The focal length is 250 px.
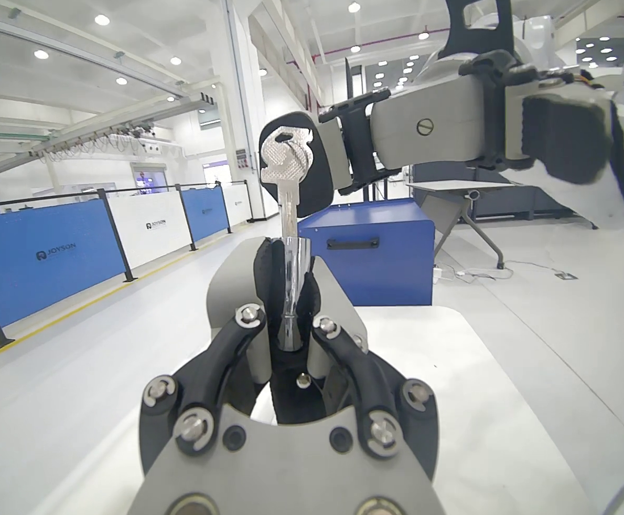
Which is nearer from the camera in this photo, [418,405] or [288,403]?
[418,405]

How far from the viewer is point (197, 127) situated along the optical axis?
19.749 ft

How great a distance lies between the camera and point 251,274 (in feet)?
0.338

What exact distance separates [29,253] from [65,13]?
350.5 cm

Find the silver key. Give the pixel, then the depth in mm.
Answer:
[284, 159], 124 mm

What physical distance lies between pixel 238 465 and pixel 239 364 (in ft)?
0.103

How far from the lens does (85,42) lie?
10.725ft

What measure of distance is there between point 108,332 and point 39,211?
149.4 cm

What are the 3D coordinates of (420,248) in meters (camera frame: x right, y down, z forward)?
(0.279, -0.023, 0.671)

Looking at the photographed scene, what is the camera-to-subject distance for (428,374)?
0.439 meters

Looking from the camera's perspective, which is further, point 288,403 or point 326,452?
point 288,403

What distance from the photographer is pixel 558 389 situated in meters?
1.095

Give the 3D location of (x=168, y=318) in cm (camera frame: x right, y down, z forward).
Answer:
(-121.9, 51.8, 201.3)

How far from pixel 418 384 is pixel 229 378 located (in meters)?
0.057

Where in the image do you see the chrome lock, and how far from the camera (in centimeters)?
(294, 275), 10.9 centimeters

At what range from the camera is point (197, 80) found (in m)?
5.255

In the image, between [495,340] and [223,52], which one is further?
[223,52]

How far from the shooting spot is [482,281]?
216.3 cm

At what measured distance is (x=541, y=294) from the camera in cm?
185.6
